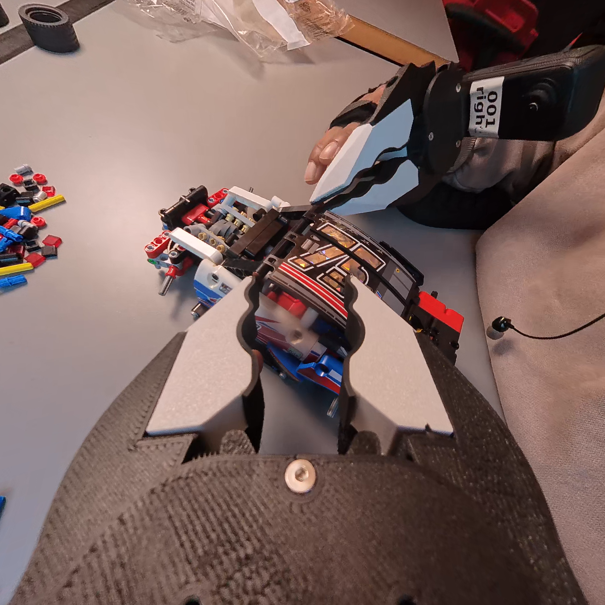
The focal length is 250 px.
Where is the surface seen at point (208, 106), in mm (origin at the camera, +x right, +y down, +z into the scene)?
(-113, -235, 304)

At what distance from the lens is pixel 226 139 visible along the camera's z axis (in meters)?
0.286

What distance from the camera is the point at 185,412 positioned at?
66 mm

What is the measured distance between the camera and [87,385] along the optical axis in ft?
0.518

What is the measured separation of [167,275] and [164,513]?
0.554 ft

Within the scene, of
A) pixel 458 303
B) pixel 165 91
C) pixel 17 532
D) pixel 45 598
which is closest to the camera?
pixel 45 598

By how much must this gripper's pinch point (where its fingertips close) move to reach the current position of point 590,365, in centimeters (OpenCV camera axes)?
(20.9, 6.0, 3.1)

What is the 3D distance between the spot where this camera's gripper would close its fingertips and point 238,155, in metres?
0.208

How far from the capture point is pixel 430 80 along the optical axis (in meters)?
0.187

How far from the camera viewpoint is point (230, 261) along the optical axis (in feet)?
0.535

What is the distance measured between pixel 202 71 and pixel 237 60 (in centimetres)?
6.7

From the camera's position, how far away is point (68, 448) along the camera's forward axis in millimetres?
143

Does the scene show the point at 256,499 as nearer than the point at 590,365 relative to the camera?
Yes

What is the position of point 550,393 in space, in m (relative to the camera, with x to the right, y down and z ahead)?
(0.195, 0.071, 0.199)

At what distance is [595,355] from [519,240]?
0.127 metres

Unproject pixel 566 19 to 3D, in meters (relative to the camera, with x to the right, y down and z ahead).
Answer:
(0.757, -0.810, 0.727)

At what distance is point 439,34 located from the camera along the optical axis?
0.550m

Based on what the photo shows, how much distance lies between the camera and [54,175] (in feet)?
0.703

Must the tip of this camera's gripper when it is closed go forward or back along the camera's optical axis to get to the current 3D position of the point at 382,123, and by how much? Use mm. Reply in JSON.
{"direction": "forward", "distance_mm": 24}

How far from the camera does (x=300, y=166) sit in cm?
29.8

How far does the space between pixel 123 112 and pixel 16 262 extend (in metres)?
0.194

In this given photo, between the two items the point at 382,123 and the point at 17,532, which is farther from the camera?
the point at 382,123

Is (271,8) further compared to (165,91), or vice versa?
(271,8)

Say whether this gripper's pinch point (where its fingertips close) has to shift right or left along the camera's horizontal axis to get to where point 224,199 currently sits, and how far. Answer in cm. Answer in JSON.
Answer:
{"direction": "left", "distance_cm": 6.5}

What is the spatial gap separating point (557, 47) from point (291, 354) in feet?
4.045

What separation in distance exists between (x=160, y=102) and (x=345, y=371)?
36.7 cm

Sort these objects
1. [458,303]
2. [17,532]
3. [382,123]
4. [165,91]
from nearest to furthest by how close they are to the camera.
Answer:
[17,532] < [382,123] < [458,303] < [165,91]
